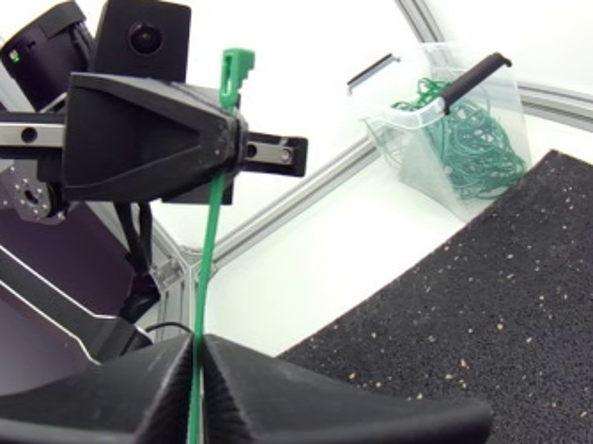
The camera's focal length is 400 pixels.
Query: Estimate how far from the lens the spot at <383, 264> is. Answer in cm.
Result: 53.7 cm
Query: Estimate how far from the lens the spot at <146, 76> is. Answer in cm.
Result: 17.1 cm
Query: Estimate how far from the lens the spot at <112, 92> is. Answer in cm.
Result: 11.9 cm
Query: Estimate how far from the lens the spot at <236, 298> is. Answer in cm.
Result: 68.0 cm
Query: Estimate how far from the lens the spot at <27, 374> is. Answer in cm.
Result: 132.3 cm
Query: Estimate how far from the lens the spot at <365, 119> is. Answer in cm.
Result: 61.4 cm
